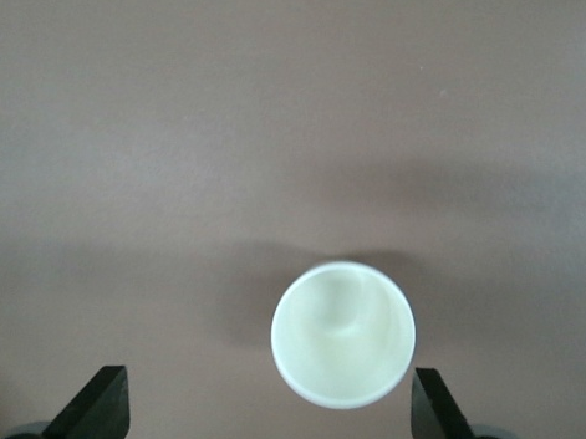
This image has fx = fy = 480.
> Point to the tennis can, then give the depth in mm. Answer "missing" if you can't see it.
missing
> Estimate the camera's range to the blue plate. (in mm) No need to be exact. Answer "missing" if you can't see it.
missing
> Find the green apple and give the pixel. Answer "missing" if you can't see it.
missing
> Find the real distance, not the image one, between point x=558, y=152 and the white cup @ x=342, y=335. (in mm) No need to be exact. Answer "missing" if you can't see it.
194 mm
